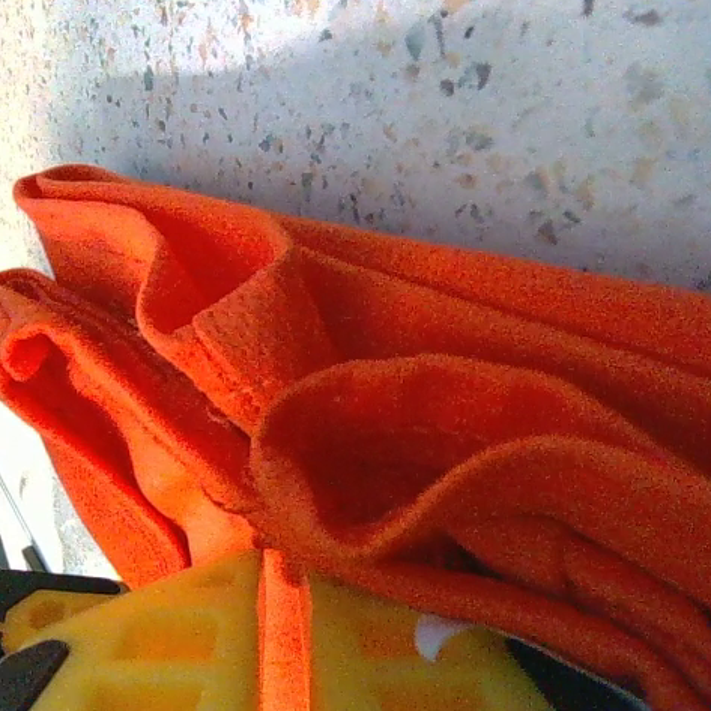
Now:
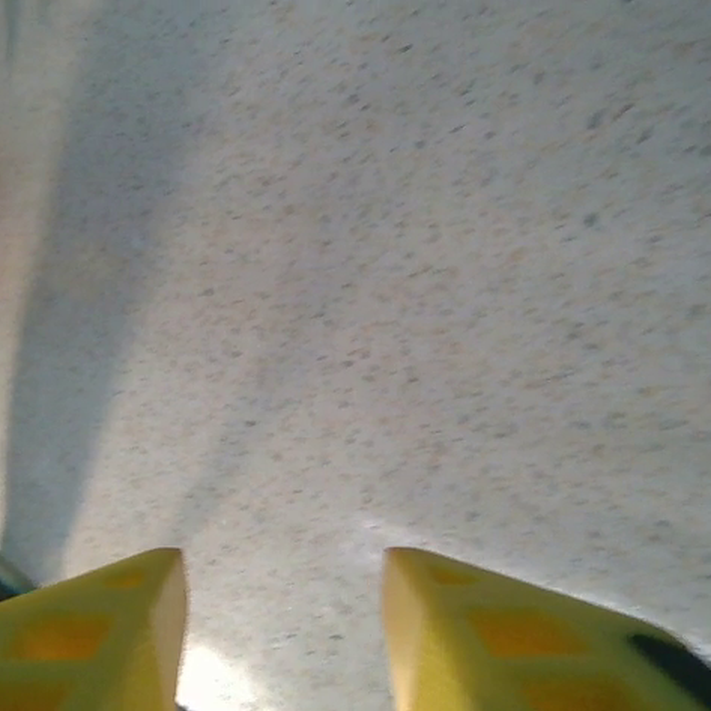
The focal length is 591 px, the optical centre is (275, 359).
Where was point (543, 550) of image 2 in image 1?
out of view
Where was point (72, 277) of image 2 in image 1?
hidden
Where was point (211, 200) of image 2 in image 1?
hidden
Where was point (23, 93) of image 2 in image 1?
out of view
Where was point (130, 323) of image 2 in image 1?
hidden
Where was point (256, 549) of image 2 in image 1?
out of view
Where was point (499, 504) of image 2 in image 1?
out of view
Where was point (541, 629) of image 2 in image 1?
on the gripper
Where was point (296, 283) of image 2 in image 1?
out of view
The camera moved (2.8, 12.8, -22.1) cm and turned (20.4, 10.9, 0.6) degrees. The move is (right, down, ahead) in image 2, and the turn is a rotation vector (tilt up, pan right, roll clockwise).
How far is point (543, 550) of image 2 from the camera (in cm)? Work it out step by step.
Match in image 1: out of view, so can't triangulate
Estimated depth ≈ 21.0 cm
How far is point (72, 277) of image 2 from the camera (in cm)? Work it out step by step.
Match in image 1: hidden, so can't triangulate
Estimated depth ≈ 41.2 cm
